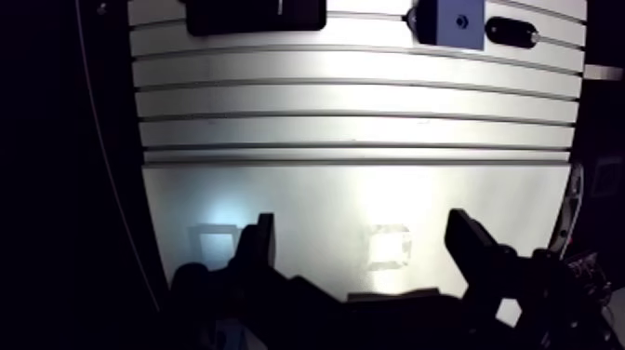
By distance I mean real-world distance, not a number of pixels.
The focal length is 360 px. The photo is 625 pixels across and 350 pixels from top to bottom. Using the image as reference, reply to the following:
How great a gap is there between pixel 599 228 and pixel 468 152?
85.08 inches

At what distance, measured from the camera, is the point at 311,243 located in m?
0.61

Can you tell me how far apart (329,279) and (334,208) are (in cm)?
14.8

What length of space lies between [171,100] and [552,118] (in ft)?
2.18

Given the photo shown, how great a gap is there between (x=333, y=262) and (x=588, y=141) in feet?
6.21

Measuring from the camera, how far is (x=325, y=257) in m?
0.62

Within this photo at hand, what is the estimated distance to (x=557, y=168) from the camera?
554mm

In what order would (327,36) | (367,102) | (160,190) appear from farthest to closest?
(160,190)
(367,102)
(327,36)

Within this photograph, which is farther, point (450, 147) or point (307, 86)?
point (450, 147)

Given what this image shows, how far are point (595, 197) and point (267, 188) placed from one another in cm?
224.2

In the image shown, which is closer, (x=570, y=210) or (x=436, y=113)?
(x=436, y=113)

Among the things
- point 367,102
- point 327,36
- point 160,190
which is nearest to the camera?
point 327,36

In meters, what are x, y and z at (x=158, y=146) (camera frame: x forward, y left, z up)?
(0.553, 0.230, 0.053)

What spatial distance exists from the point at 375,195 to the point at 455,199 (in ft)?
0.49

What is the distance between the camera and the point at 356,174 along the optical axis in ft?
1.83

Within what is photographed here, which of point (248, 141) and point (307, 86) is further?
point (248, 141)

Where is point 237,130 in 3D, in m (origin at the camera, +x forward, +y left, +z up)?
(0.544, 0.095, 0.074)

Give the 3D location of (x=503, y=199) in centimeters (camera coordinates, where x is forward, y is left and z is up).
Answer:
(58.0, -37.7, -3.9)

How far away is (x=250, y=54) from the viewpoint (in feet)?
1.64

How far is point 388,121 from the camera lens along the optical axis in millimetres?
538

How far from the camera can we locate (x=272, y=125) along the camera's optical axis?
54.1 centimetres

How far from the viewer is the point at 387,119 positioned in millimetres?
537

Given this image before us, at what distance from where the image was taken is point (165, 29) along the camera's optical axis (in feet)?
1.57
